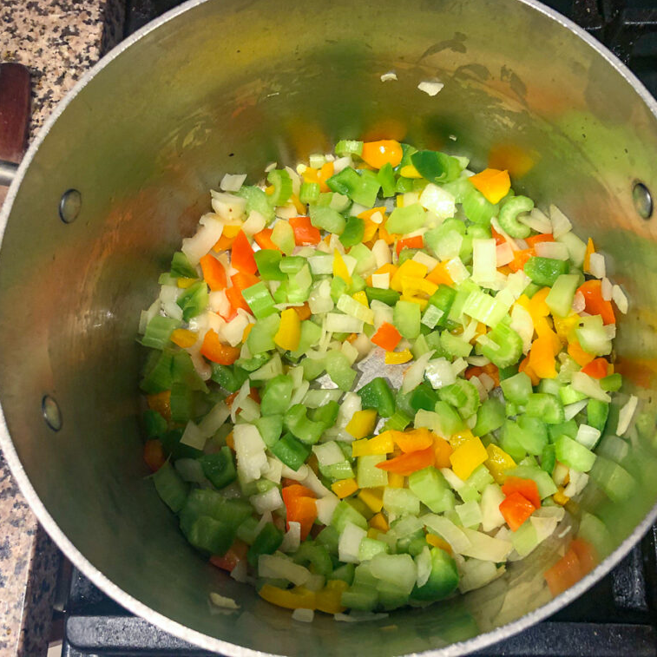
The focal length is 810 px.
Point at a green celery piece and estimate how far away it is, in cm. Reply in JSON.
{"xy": [171, 486], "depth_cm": 40.4}
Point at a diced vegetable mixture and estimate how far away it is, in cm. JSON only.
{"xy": [381, 439], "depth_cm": 40.6}
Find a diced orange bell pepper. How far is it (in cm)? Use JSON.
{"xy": [409, 462], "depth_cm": 40.1}
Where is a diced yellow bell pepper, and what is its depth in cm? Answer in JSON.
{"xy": [288, 596], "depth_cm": 37.9}
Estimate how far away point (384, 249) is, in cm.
45.2
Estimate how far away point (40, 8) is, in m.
0.45
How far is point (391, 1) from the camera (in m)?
0.37
